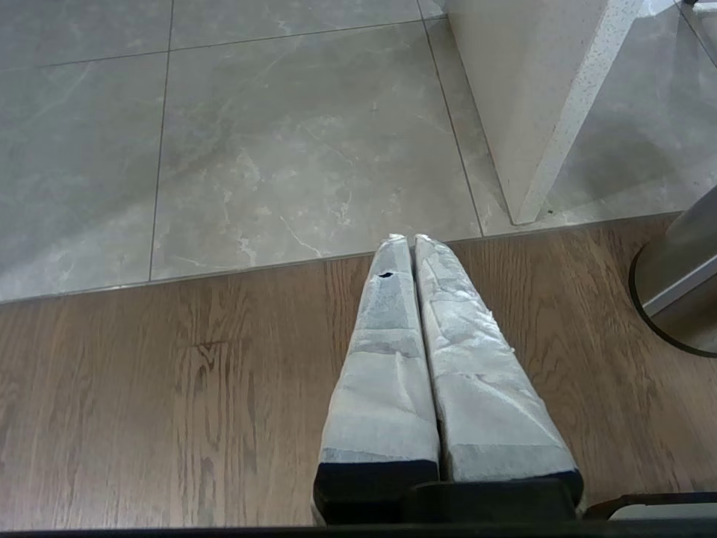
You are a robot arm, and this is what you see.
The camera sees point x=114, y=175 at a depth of 98.7 cm.
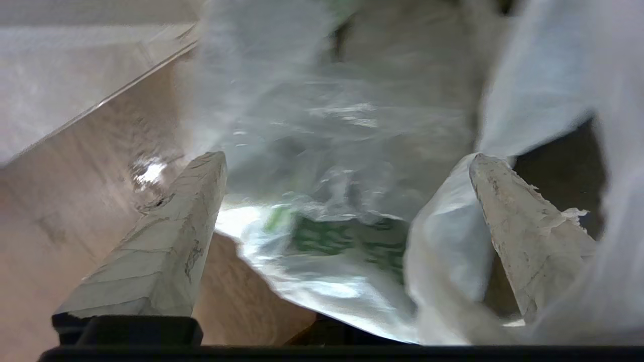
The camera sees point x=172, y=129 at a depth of 52.0 cm.
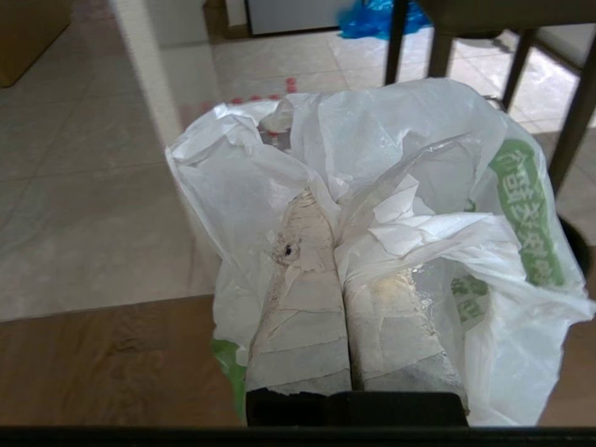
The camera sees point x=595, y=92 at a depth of 83.9 cm.
